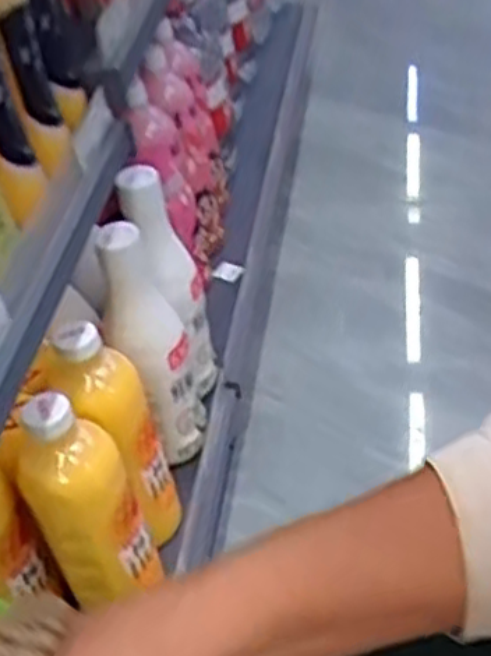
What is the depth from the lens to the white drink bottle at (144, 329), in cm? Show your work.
Edges: (97, 233), (199, 449)
Real size across the view ≈ 25.1 cm
Apparent size = √((199 - 97)² + (449 - 233)²) = 239 px
Focal length ≈ 890 px
Depth = focal length · real size / apparent size = 890 · 25.1 / 239 = 93.5 cm
